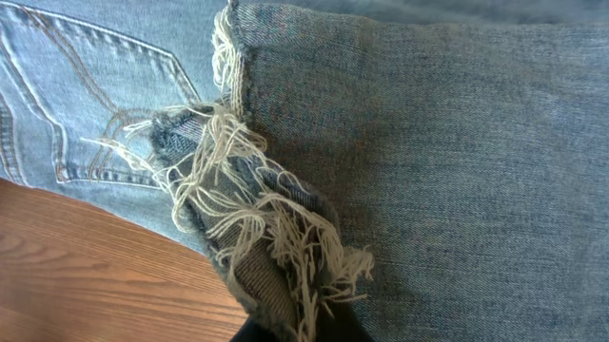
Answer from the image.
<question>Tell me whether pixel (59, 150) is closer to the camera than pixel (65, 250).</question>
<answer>yes</answer>
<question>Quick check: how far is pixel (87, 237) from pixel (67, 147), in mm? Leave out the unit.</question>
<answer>125</answer>
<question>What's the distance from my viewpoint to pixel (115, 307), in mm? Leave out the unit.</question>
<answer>347</answer>
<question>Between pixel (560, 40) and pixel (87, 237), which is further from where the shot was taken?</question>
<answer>pixel (87, 237)</answer>
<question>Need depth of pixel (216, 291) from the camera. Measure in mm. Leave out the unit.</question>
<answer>301</answer>
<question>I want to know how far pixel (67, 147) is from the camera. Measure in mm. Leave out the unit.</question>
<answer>241</answer>
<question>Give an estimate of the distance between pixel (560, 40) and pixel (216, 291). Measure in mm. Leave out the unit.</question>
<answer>324</answer>
